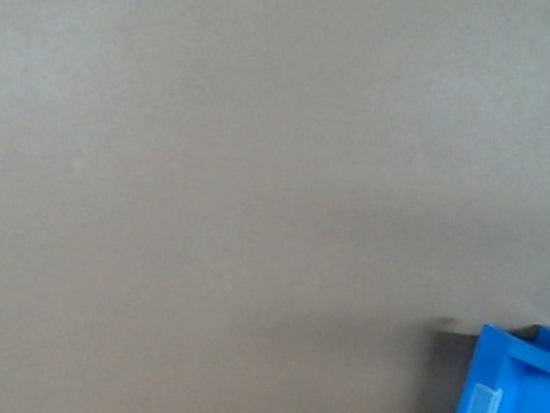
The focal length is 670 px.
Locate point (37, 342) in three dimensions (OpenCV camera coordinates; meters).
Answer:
(-0.217, 0.124, 0.587)

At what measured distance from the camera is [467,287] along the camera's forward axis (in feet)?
2.015

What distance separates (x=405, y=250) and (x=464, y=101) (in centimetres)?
13.4

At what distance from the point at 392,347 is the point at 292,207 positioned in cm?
15.9

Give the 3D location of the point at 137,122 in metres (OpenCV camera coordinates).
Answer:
(-0.117, -0.070, 0.574)

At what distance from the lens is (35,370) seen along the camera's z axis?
58.9 cm

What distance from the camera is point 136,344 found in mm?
594

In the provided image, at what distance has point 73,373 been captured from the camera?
0.592 m

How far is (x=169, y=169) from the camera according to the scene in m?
0.580

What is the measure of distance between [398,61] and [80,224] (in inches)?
11.89

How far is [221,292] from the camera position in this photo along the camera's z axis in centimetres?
59.6

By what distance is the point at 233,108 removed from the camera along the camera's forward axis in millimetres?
579

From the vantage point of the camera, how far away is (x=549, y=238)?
0.615m

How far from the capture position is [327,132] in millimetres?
588

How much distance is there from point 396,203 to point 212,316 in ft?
0.621

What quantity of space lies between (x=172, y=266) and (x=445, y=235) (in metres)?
0.241

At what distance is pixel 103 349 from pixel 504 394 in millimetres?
347

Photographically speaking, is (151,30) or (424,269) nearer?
(151,30)

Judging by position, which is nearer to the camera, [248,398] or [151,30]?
[151,30]

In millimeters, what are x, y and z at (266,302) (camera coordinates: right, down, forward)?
(-8, 87, 600)
